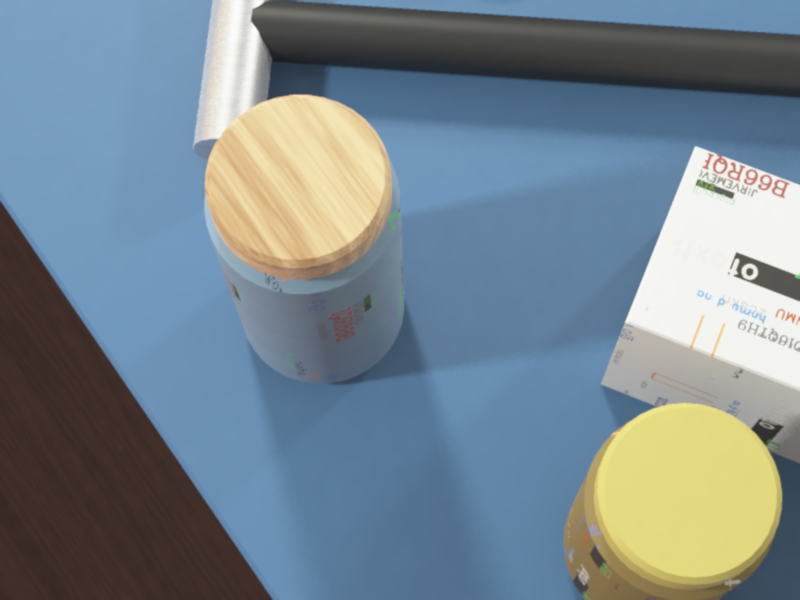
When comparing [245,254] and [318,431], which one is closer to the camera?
[245,254]

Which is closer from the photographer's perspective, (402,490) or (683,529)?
(683,529)

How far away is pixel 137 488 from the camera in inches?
50.21

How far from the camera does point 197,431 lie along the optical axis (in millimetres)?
614

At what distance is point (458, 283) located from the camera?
2.071ft

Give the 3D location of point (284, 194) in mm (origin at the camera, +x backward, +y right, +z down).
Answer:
(-499, -36, -33)

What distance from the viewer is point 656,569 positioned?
0.49 meters

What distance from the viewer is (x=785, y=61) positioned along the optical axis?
63.2 cm

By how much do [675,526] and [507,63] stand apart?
8.82 inches

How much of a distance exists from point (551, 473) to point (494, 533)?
32mm

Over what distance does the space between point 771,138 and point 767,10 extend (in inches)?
2.29

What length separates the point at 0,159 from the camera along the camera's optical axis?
65.1 centimetres

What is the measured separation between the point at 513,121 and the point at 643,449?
196mm

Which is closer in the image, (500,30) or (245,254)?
(245,254)

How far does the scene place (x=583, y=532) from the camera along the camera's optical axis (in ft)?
1.73

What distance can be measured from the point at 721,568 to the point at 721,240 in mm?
120

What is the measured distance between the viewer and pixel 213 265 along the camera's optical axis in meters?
0.64

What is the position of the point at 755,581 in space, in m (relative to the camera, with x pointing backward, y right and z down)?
(-0.593, 0.132, 0.105)

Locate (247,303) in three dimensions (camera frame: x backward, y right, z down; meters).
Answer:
(-0.543, -0.052, 0.001)

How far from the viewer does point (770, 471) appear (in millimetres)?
498

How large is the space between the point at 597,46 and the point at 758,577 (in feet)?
0.71
